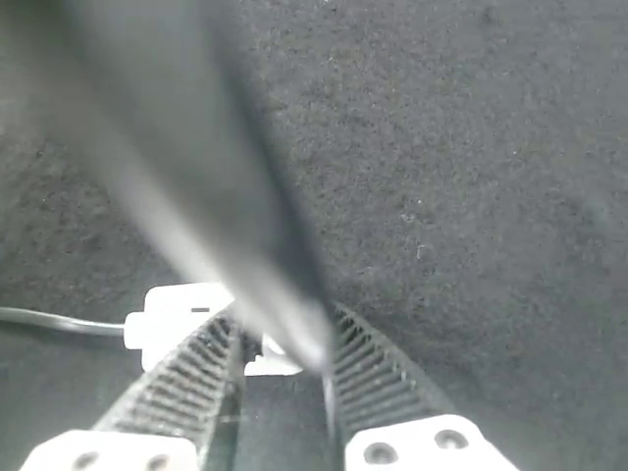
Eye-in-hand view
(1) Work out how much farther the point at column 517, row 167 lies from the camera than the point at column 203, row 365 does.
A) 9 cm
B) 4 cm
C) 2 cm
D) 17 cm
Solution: A) 9 cm
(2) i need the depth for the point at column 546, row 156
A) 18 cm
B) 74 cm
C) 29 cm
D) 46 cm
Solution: A) 18 cm
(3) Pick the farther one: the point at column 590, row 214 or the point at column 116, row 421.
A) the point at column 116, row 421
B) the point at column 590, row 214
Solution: B) the point at column 590, row 214
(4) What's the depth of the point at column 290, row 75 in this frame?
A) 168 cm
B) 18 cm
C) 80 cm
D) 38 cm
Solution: B) 18 cm
